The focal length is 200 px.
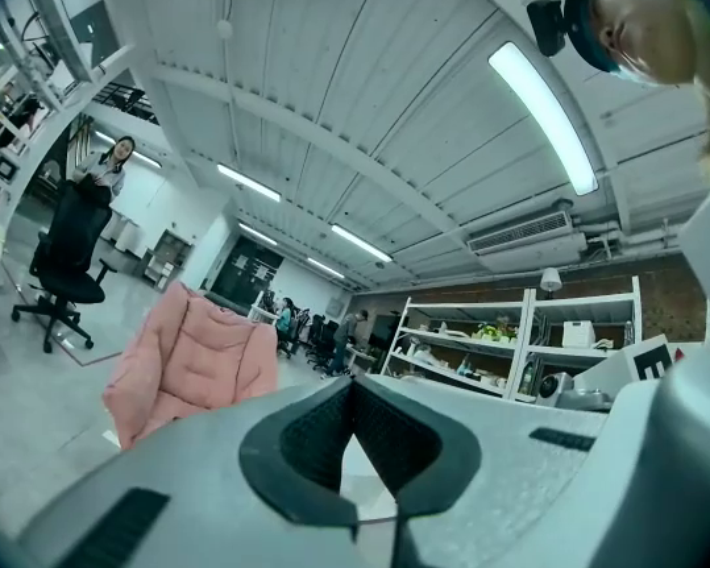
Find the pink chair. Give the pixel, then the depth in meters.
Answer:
[189, 363], 0.721 meters

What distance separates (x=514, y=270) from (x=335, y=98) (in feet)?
10.131

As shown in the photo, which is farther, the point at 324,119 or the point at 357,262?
the point at 357,262

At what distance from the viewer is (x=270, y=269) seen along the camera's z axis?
5.145m

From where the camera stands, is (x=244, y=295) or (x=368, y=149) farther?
(x=244, y=295)

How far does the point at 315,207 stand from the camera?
3.628 metres

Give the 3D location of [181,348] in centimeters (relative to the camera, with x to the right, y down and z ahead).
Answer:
(-79.5, 30.5, 71.5)

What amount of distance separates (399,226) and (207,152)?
396.2 centimetres

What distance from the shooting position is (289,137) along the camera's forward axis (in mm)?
2150

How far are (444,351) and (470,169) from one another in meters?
2.459

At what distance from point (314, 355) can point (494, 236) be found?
15.345 feet

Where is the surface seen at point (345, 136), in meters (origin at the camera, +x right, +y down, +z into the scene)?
(-0.095, -1.657, 1.912)

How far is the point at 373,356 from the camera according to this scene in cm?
420.7

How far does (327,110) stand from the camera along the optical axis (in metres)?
1.647

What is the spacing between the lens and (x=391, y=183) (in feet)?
7.213

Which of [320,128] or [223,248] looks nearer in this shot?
[320,128]

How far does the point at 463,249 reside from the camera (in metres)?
2.954

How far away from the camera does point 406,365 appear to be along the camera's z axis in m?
3.175
